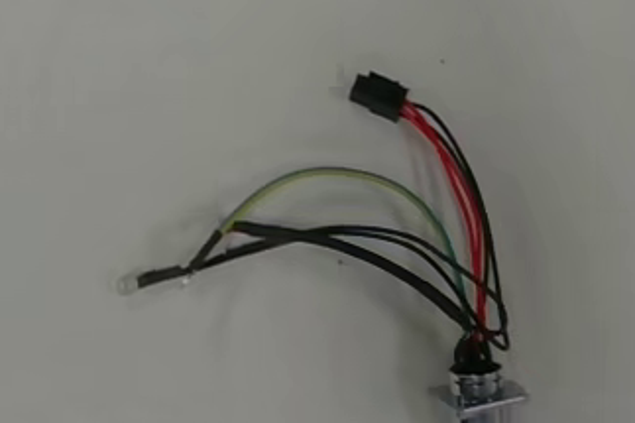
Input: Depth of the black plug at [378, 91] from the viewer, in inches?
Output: 13.7 inches
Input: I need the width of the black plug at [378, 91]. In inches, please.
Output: 0.7 inches
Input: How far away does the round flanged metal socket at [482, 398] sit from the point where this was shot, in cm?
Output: 30.0 centimetres
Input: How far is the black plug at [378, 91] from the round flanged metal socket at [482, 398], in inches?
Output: 5.6 inches
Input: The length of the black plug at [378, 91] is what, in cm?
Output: 2.5 centimetres
